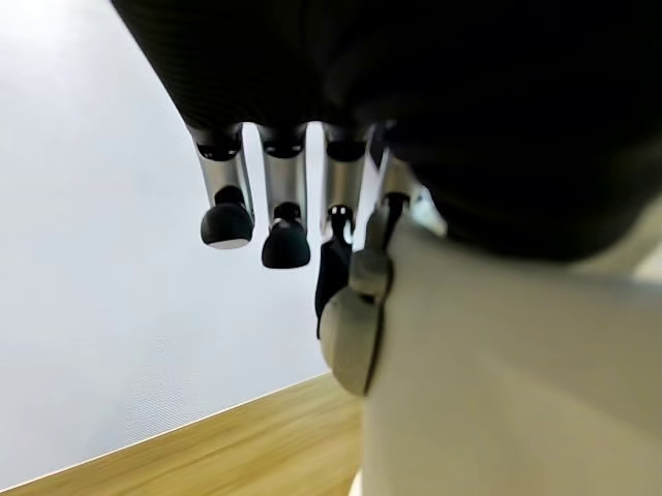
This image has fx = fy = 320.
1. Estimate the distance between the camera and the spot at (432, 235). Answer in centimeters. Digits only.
7.5
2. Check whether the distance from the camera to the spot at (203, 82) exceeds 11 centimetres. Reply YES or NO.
NO
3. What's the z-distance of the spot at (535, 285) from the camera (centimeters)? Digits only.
6.4
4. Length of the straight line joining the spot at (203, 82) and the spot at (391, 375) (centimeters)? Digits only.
7.8
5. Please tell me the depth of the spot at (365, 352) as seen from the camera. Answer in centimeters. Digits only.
7.9
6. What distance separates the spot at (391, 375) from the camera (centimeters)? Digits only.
7.8
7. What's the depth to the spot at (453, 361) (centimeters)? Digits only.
6.8
